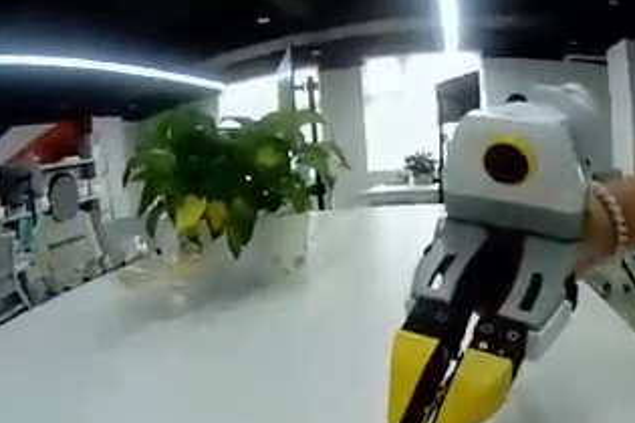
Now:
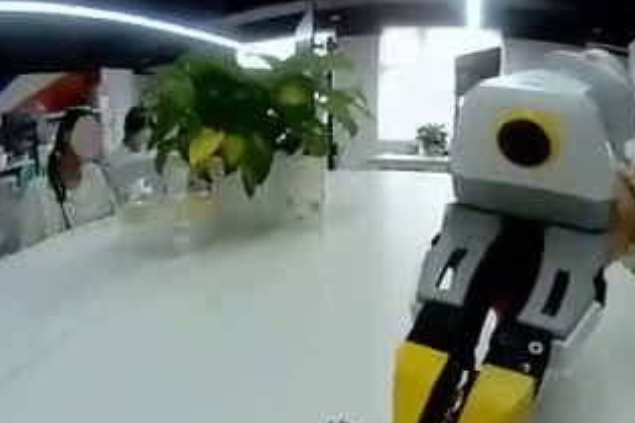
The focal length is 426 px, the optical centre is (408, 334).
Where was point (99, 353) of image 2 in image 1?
[109, 419]
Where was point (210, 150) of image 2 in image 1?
[195, 216]
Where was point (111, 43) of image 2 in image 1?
[98, 92]
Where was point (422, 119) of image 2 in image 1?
[409, 149]
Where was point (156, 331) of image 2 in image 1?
[157, 396]
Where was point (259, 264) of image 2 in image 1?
[248, 324]
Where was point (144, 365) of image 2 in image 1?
out of view
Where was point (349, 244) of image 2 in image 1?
[332, 296]
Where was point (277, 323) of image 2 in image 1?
[263, 384]
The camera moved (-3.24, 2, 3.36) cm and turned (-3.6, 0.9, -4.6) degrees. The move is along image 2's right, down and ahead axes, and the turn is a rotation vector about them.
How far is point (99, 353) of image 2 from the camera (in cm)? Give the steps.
Same point in image 1: (109, 419)
Lens distortion: too large to triangulate
Depth by eye ≈ 27.1 cm
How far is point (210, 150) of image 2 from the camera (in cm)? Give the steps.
Same point in image 1: (195, 216)
Lens distortion: too large to triangulate
Depth by eye ≈ 48.4 cm
